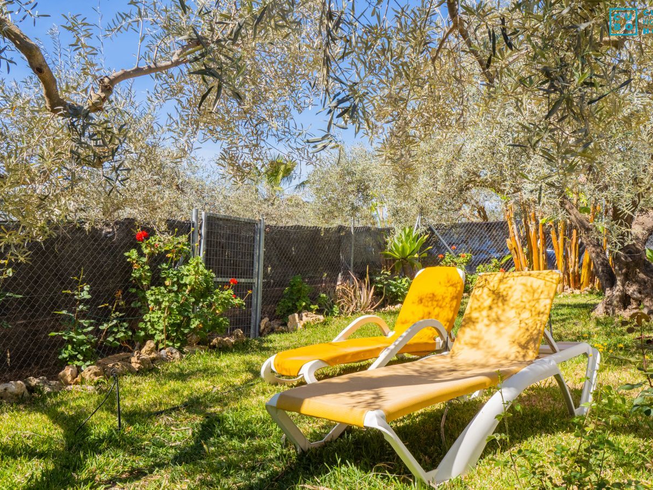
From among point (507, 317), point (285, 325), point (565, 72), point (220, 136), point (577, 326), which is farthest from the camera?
point (285, 325)

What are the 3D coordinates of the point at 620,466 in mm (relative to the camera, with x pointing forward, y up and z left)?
(2240, -1014, -1343)

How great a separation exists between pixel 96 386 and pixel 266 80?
3379mm

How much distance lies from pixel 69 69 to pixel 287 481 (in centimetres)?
366

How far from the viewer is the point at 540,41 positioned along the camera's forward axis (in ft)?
6.74

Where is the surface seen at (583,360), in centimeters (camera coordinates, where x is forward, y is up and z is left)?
(494, -116, -258)

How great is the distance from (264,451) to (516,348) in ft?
6.60

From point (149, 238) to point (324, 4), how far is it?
518cm

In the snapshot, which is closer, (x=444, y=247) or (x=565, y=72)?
(x=565, y=72)

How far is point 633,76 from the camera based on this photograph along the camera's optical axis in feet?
9.00

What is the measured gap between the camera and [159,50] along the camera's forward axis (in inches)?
126

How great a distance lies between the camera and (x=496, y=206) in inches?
526

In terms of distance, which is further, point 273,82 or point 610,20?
point 273,82

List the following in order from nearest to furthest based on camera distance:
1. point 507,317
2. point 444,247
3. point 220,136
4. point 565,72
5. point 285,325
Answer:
1. point 565,72
2. point 220,136
3. point 507,317
4. point 285,325
5. point 444,247

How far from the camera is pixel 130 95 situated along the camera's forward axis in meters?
4.12

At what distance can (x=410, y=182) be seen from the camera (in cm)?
432

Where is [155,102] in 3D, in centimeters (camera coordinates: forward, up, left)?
(372, 107, 128)

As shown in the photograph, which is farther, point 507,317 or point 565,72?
point 507,317

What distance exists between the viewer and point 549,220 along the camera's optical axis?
877 centimetres

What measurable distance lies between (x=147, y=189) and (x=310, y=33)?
2.59 metres

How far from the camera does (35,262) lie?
5.49 meters

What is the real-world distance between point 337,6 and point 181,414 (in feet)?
10.7

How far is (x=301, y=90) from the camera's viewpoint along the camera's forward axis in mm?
3612
